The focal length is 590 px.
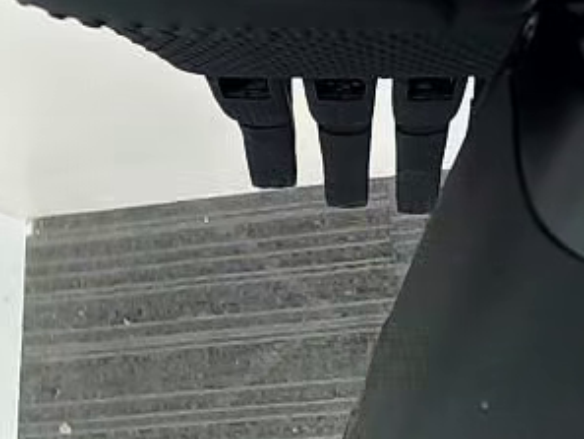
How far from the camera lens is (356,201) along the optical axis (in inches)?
7.03

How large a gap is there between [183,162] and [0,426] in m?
0.324

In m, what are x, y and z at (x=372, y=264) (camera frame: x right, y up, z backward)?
(0.082, -0.046, -0.597)

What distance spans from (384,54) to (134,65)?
1.123 feet

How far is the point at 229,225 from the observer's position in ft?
2.147

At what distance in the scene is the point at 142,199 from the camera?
0.679 meters

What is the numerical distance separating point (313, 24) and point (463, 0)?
17mm

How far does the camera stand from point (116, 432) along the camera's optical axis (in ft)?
2.124

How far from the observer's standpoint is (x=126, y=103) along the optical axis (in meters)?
0.453

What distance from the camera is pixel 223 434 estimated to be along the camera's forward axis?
613 millimetres

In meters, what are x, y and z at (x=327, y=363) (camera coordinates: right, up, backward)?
(0.036, -0.140, -0.593)

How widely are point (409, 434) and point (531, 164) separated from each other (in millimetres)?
42

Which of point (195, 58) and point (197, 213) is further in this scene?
point (197, 213)

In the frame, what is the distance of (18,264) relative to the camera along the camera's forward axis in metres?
0.700

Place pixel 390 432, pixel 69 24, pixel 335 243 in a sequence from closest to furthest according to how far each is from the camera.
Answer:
pixel 390 432, pixel 69 24, pixel 335 243

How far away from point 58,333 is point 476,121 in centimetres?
69.0

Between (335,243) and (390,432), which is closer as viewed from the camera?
(390,432)

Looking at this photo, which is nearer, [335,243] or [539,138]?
[539,138]

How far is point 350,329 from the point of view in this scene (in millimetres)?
591

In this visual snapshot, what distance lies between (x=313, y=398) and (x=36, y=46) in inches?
15.33

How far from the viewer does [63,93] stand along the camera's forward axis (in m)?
0.435

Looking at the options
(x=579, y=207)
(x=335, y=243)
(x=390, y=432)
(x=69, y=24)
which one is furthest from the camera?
(x=335, y=243)

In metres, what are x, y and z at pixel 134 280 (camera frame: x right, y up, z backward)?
(-0.162, -0.064, -0.674)
